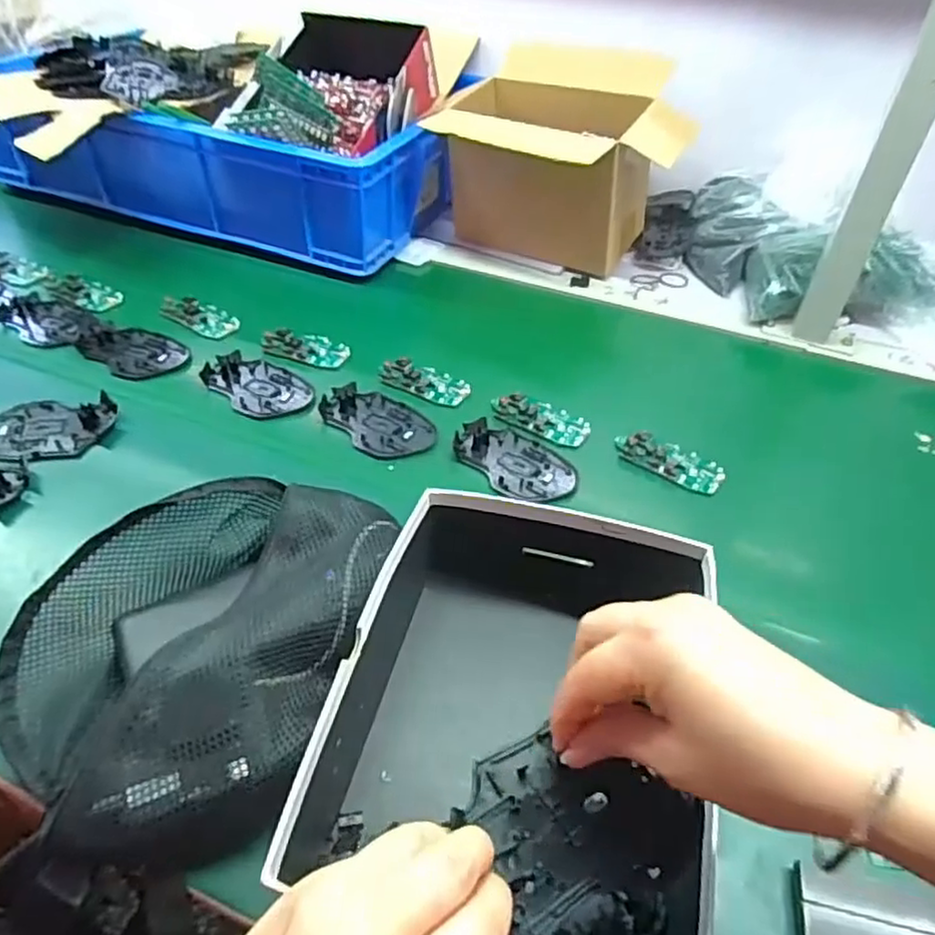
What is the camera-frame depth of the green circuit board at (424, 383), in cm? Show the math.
Edge pixels: (381, 365), (468, 398)
Actual size across the view: about 9.4 cm
Size in the image = sqrt((468 - 381)^2 + (398 - 365)^2) = 93 px
Focal length: about 670 px
Distance = focal length * actual size / size in the image = 670 * 9.4 / 93 = 67.7 cm
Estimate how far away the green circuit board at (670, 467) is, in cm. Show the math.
Edge pixels: (615, 439), (722, 485)
Actual size across the view: about 10.5 cm
Size in the image = sqrt((722 - 615)^2 + (485 - 439)^2) = 116 px
Distance = focal length * actual size / size in the image = 670 * 10.5 / 116 = 60.6 cm
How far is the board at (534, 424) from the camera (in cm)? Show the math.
Edge pixels: (493, 399), (587, 440)
Actual size across the view: about 9.8 cm
Size in the image = sqrt((587 - 493)^2 + (440 - 399)^2) = 103 px
Distance = focal length * actual size / size in the image = 670 * 9.8 / 103 = 63.7 cm
